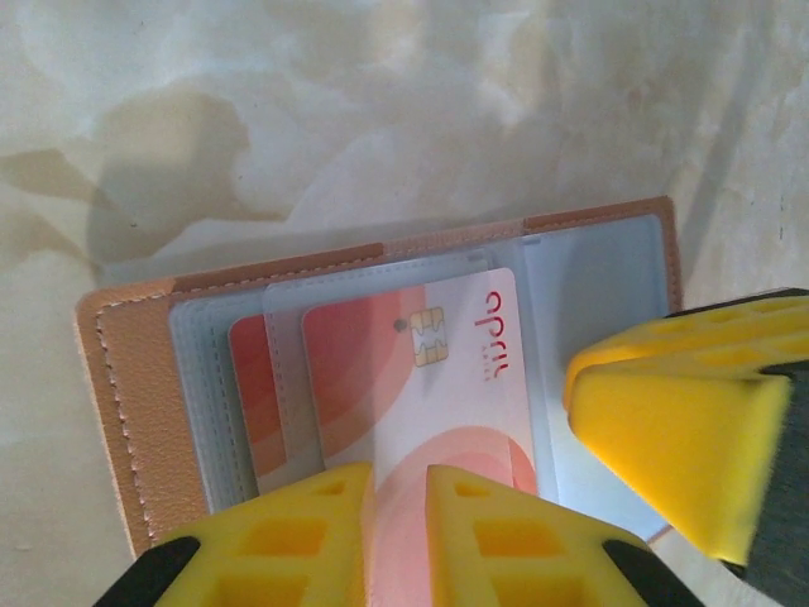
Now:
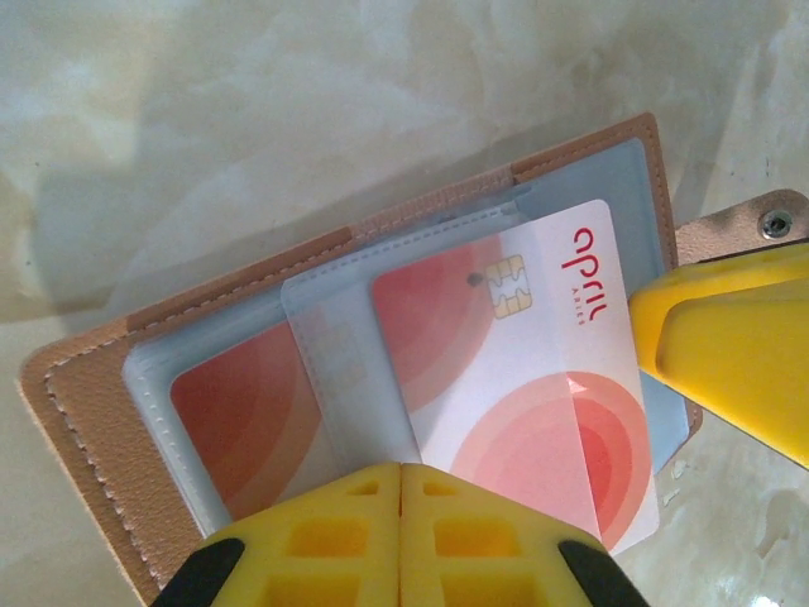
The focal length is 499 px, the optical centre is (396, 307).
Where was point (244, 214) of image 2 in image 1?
[385, 167]
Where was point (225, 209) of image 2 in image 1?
[373, 161]
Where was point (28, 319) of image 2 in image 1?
[234, 219]
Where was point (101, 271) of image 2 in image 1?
[286, 192]
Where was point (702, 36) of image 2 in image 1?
[731, 82]
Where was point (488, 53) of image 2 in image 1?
[566, 72]
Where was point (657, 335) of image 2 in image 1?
moved
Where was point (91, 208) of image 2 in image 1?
[285, 143]
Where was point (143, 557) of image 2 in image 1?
moved
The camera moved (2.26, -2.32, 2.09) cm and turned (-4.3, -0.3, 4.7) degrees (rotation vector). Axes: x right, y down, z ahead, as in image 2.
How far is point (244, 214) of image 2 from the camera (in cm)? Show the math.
In image 1: (385, 167)
Lens distortion: small
Corrected for the turn = (385, 167) rotated by (4.3, 0.3, -4.7) degrees = (374, 127)
Parallax in x = 374 - 244 = 130 px
Pixels from centre = 374 - 396 = -22 px
Depth = (focal length * move right - pixels from centre * move ahead) / parallax = (499 * 2.26 - (-22) * 2.09) / 130 = (1127.74 - (-45.98)) / 130 = 1173.72 / 130 = 9.0 cm
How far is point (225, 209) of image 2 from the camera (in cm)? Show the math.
In image 1: (373, 161)
Lens distortion: small
Corrected for the turn = (373, 161) rotated by (4.3, 0.3, -4.7) degrees = (361, 122)
Parallax in x = 361 - 225 = 136 px
Pixels from centre = 361 - 396 = -35 px
Depth = (focal length * move right - pixels from centre * move ahead) / parallax = (499 * 2.26 - (-35) * 2.09) / 136 = (1127.74 - (-73.15)) / 136 = 1200.89 / 136 = 8.8 cm
